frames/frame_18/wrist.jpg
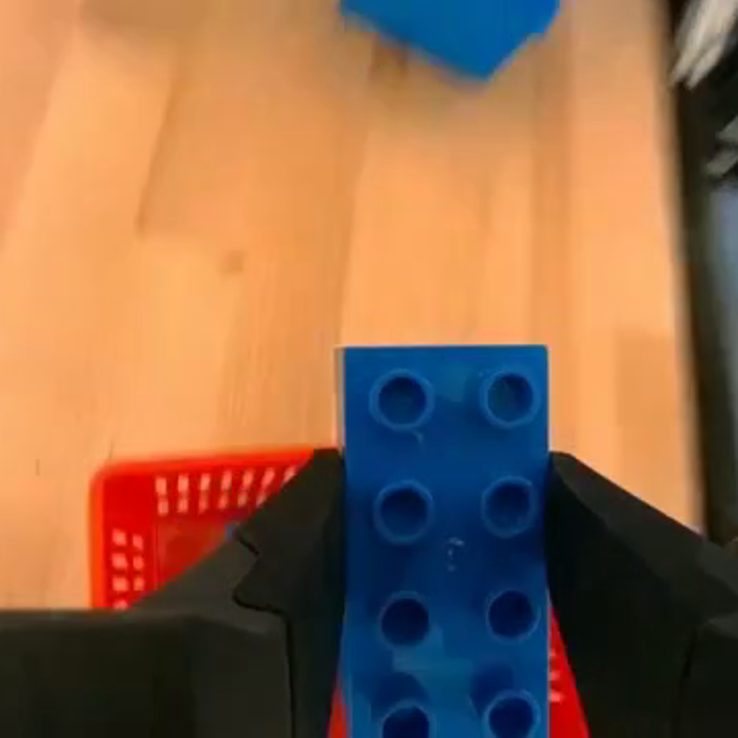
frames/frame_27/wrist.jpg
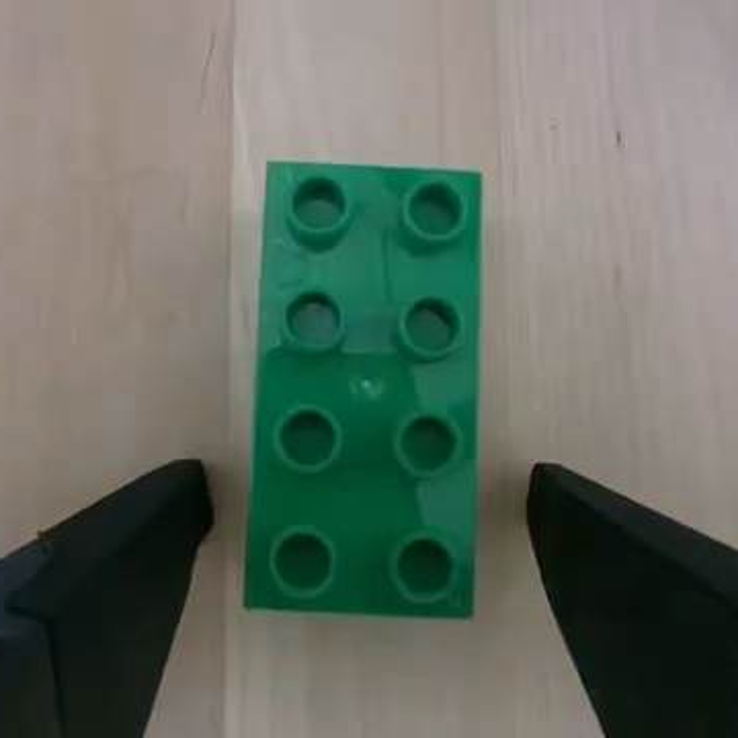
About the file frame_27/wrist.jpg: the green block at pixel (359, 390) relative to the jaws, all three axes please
To bring the fingertips to the green block at pixel (359, 390), the gripper must move 0.1 in left, 0.8 in up and 0.4 in back.
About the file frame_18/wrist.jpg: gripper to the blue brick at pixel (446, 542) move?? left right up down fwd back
In the tool frame, the blue brick at pixel (446, 542) is offset from the fingertips by 0.0 in left, 0.1 in down and 0.5 in back.
